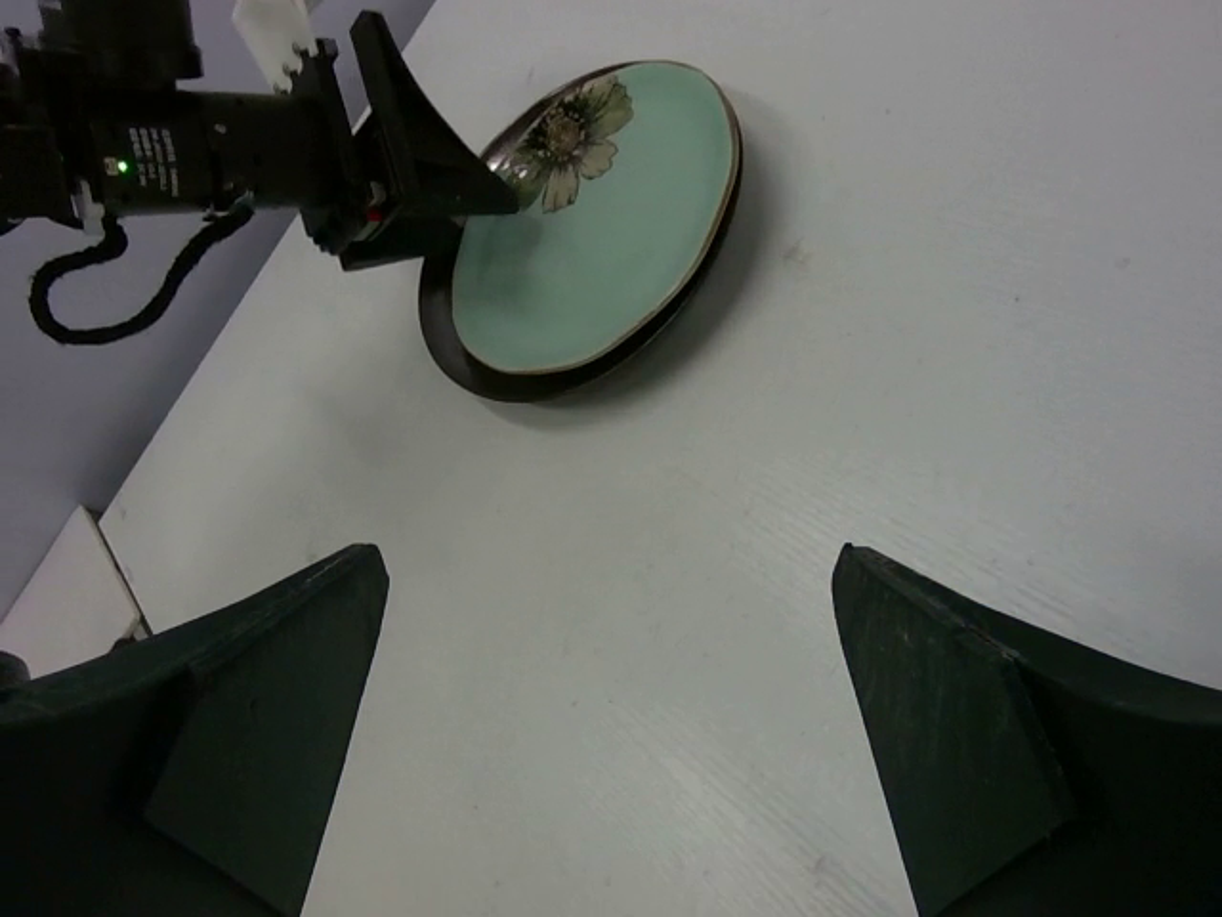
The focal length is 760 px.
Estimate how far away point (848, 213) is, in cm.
37.1
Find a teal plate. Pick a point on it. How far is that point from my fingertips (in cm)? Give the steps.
Where the fingertips would meet: at (604, 561), depth ~ 14.9 cm
Teal plate: at (621, 167), depth ~ 43.7 cm
Ahead = object depth - fingertip depth = 43.7 - 14.9 = 28.8 cm
Right of the fingertips ~ 1.0 cm
Down from the fingertips ~ -18.9 cm
Straight-line distance = sqrt(ahead**2 + right**2 + down**2) = sqrt(28.8**2 + 1.0**2 + (-18.9)**2) = 34.5 cm
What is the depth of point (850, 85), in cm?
39.8
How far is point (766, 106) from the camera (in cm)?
42.4
